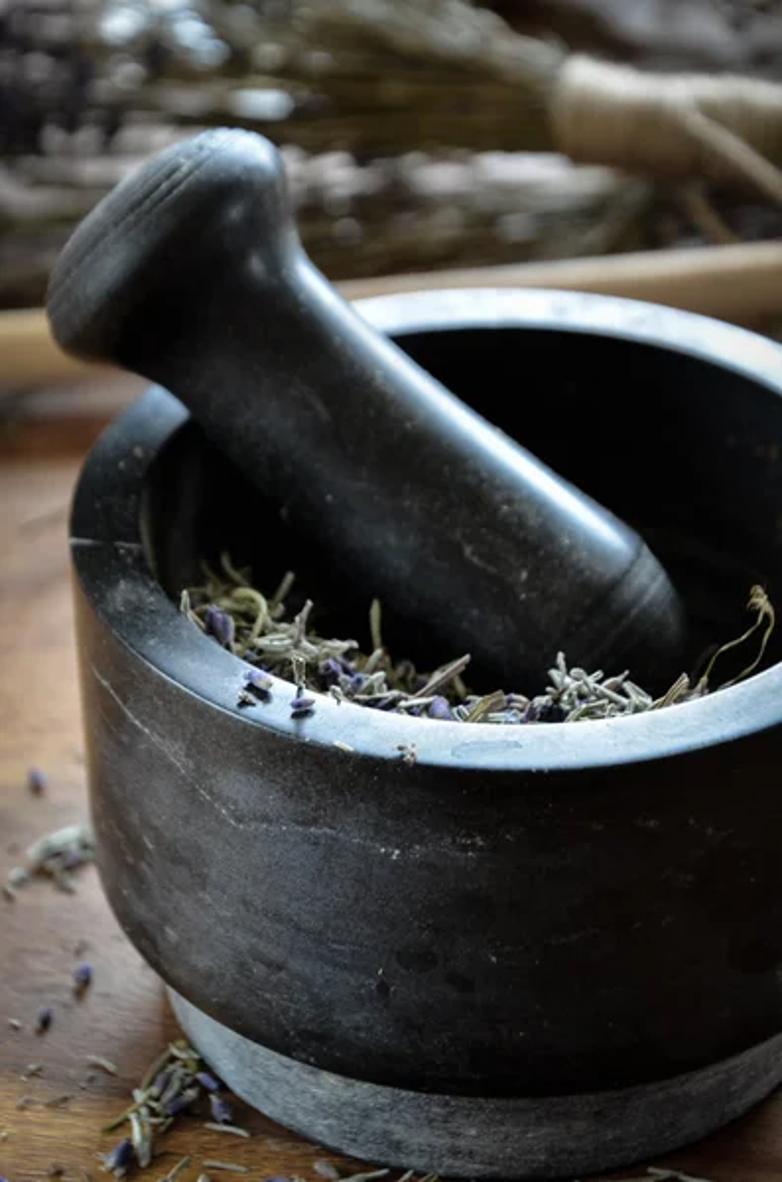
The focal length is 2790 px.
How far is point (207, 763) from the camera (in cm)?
36.0
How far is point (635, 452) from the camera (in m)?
0.44
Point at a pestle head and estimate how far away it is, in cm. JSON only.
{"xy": [355, 426], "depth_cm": 39.7}
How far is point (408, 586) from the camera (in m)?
0.40
